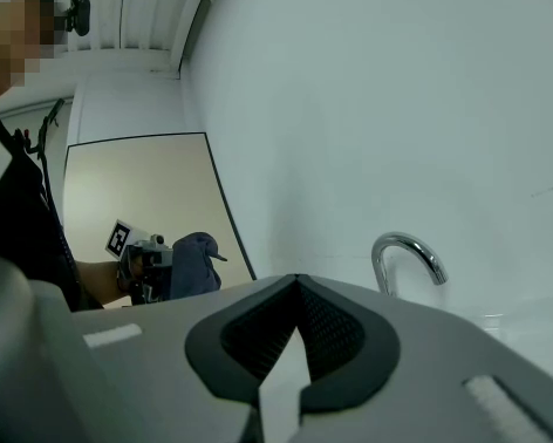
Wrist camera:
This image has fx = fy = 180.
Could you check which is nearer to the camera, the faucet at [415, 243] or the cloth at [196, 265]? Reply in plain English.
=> Looking at the faucet at [415, 243] and the cloth at [196, 265], what sits nearer the lens is the faucet.
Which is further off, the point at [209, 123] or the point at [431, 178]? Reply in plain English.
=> Out of the point at [209, 123] and the point at [431, 178], the one further from the camera is the point at [209, 123].
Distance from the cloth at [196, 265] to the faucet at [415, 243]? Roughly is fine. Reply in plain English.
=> From the faucet at [415, 243] to the cloth at [196, 265] it is 13 in.
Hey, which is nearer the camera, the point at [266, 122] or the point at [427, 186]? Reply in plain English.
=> Between the point at [266, 122] and the point at [427, 186], the one that comes first in depth is the point at [427, 186].
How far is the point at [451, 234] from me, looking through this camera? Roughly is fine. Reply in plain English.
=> From the viewpoint of this photo, the point at [451, 234] is 9 in away.
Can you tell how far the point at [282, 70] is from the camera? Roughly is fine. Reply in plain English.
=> The distance between the lens and the point at [282, 70] is 17 in.
